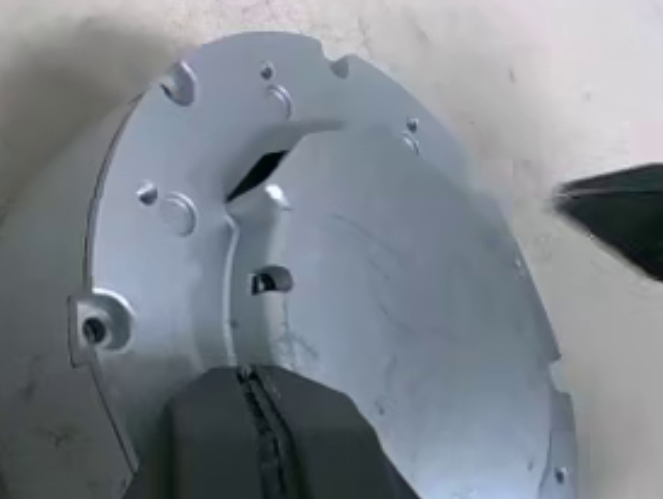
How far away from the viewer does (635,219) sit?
190 millimetres

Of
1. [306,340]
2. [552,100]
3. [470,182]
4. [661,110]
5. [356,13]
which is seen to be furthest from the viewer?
[661,110]

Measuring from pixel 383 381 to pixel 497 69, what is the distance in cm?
17.4

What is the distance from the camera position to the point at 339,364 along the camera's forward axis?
0.114 meters

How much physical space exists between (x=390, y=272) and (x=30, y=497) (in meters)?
0.054

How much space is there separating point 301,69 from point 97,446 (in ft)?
0.203

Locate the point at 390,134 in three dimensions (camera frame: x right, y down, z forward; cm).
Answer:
(0.8, -1.6, 13.7)

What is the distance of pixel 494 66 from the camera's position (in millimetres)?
275

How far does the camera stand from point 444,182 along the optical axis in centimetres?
14.3

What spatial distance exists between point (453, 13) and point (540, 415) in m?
0.150

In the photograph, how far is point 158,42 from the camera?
17.2 cm

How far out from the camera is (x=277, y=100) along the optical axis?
129 millimetres

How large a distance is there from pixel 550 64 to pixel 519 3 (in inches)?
0.80

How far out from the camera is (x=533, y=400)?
14.1cm

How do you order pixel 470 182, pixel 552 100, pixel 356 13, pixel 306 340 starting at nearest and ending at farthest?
pixel 306 340, pixel 470 182, pixel 356 13, pixel 552 100

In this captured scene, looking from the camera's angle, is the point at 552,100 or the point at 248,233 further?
the point at 552,100

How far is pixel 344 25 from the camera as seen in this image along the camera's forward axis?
22.2 cm

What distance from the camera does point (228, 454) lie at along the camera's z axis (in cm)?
7.5

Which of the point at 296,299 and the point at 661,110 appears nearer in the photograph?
the point at 296,299

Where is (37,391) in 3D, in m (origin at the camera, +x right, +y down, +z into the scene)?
(-0.033, 0.016, 0.103)

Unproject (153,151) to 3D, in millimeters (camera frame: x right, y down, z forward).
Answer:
(-21, -11, 110)

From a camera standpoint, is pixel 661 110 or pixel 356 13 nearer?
pixel 356 13

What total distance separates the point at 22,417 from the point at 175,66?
0.153 ft
